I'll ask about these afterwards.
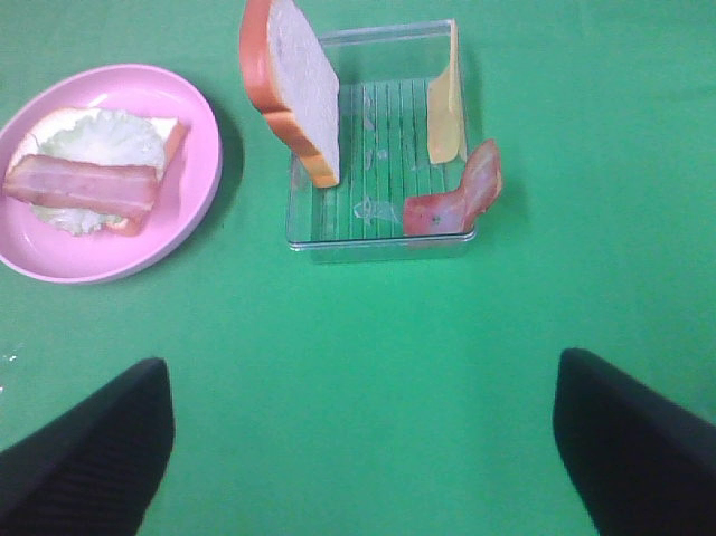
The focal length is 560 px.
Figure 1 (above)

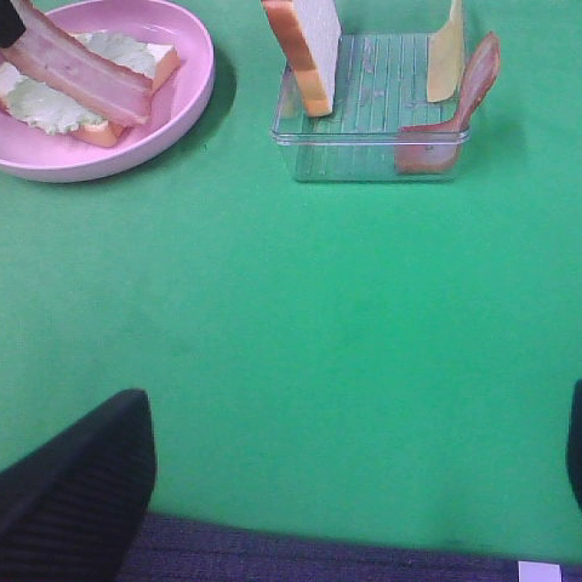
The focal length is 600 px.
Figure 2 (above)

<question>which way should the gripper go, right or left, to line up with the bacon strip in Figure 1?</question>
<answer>Left</answer>
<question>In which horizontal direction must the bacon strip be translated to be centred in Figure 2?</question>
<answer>Right</answer>
